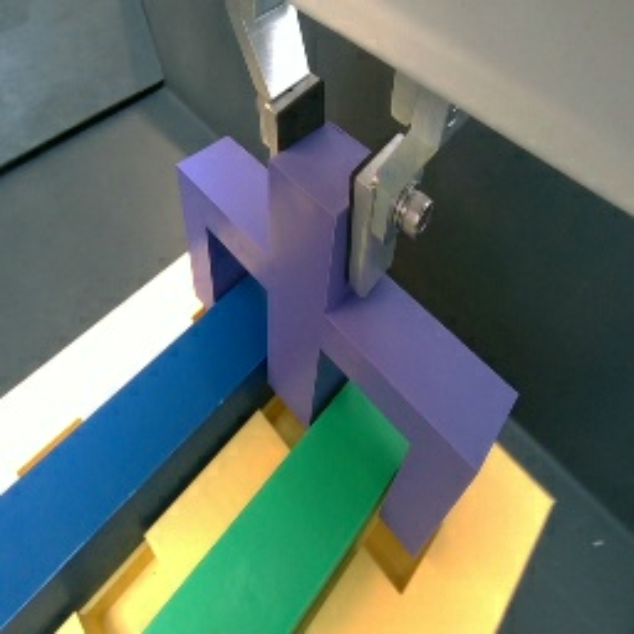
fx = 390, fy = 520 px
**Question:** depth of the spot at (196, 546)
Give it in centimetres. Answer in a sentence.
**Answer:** In this image, the depth of the spot at (196, 546) is roughly 17.2 cm.

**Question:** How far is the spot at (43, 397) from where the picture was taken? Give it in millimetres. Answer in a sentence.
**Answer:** In this image, the depth of the spot at (43, 397) is roughly 203 mm.

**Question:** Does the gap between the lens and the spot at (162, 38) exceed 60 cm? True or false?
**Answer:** false

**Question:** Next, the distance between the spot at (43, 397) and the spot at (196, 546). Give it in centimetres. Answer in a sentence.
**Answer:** The vector from the spot at (43, 397) to the spot at (196, 546) has a length of 10.6 cm.

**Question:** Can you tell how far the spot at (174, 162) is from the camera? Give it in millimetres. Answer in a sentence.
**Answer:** The distance from the camera to the spot at (174, 162) is 381 mm.

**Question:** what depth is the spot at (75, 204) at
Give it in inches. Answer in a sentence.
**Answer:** The spot at (75, 204) sits 13.7 in from the camera.

